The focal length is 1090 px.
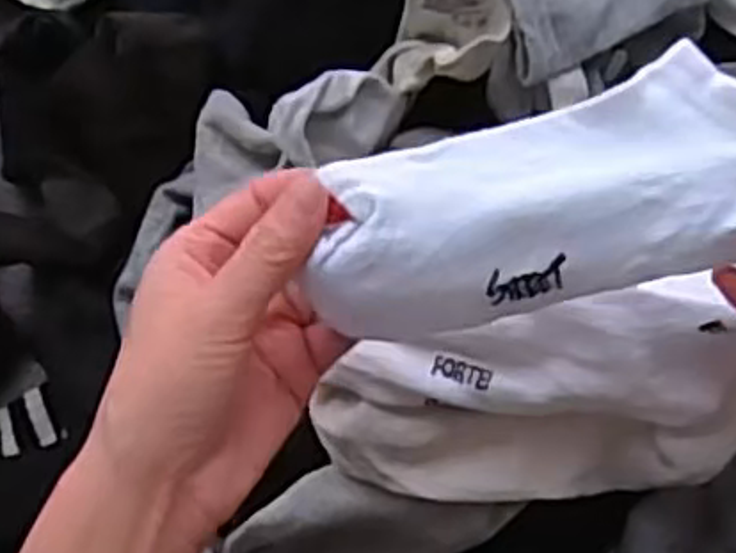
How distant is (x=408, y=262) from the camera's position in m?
0.35

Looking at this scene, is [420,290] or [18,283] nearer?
[420,290]

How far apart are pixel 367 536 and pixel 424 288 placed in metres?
0.17

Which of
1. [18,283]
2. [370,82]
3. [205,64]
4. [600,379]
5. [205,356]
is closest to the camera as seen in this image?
[205,356]

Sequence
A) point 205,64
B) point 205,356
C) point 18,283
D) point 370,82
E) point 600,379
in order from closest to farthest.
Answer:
point 205,356 < point 600,379 < point 370,82 < point 205,64 < point 18,283

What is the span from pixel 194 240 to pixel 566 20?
0.743 ft

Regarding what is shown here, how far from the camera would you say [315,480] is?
1.570 ft

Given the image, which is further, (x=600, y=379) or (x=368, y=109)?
(x=368, y=109)

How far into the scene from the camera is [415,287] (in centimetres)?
35.8

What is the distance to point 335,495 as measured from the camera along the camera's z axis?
47.5 centimetres

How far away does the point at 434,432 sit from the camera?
17.82 inches

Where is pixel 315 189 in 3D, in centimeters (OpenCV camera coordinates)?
(-1.7, -2.8, 35.5)

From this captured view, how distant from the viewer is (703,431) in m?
0.44

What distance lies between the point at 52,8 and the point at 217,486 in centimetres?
35.4

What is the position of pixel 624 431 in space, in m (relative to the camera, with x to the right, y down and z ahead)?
(0.107, 0.064, 0.453)

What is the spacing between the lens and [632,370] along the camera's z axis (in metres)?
0.42

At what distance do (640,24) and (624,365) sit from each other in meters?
0.18

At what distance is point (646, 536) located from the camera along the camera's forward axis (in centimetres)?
49.3

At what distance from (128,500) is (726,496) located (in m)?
0.28

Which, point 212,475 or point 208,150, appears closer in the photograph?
point 212,475

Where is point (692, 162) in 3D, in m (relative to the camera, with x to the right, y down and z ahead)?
(0.104, -0.037, 0.351)

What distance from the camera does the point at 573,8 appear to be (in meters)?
0.51

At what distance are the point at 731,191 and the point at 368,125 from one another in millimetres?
200
